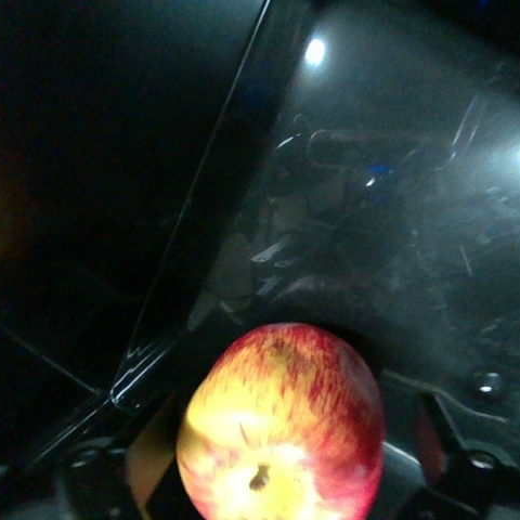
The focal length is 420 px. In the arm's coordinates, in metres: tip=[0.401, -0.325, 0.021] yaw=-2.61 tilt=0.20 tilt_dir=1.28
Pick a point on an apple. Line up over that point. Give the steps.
Apple: at (282, 428)
Going straight down, the gripper lands at: (296, 423)
Offset right in the picture ≈ 0.006 m (measured parallel to the ground, though from here the point appears left of the landing spot)
Offset up in the picture ≈ 0.026 m
Picture right, in the arm's axes = (cos(yaw), sin(yaw)) = (cos(-2.61), sin(-2.61)) = (-0.862, -0.507)
Picture up, in the arm's axes = (-sin(yaw), cos(yaw)) = (0.507, -0.862)
Move = offset right · picture right + offset up · picture up = 0.006 · (-0.862, -0.507) + 0.026 · (0.507, -0.862) = (0.008, -0.025) m
New position = tip + move = (0.401, -0.325) + (0.008, -0.025) = (0.409, -0.350) m
Distance to move = √(0.008² + (-0.025)²) = 0.026 m
Lined up before the move (within 0.02 m)? 0.026 ≥ 0.02, so no
